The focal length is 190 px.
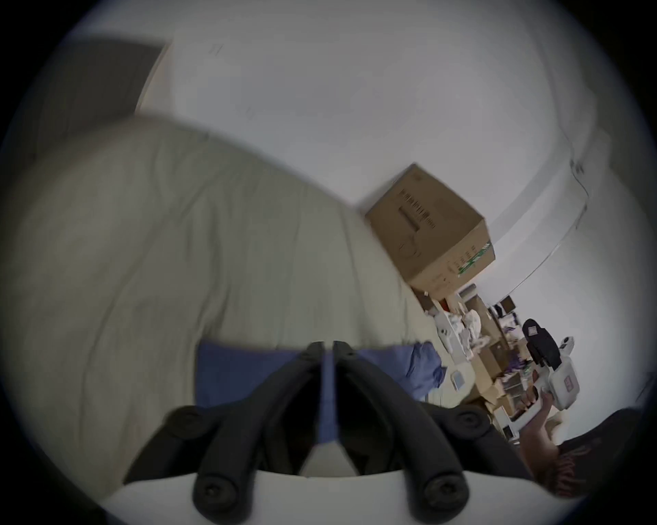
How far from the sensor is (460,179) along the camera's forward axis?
3.770 ft

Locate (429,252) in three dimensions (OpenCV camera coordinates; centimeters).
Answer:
(46.7, -4.9, 83.0)

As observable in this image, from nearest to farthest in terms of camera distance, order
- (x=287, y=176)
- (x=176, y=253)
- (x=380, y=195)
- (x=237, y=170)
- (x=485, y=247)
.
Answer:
(x=176, y=253), (x=237, y=170), (x=287, y=176), (x=485, y=247), (x=380, y=195)

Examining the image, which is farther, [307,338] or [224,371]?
[307,338]

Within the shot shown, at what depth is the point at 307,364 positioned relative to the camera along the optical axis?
0.08 metres

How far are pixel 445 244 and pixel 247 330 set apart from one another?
2.794 ft

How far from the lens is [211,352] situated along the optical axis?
0.19 m

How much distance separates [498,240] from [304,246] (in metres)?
2.27

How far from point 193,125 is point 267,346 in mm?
782

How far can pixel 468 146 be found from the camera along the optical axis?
94.7 centimetres

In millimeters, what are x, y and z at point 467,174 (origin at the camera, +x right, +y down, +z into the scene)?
(1033, -665, 1117)

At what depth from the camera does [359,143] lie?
2.969 feet

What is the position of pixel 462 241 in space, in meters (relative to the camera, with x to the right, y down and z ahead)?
(0.598, -0.097, 0.741)

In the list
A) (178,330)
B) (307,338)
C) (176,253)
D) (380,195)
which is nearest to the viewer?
(178,330)

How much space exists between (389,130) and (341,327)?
1.02 metres

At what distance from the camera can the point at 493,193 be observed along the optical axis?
127.5cm

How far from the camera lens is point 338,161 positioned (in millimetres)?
968

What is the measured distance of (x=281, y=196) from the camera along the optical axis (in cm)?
57.5

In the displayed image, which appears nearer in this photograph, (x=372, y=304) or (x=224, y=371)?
(x=224, y=371)

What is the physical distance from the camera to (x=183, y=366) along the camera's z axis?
15.9 centimetres

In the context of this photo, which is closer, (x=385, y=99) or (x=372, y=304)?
(x=372, y=304)

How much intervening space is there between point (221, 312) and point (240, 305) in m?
0.03

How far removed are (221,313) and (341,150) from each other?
38.59 inches
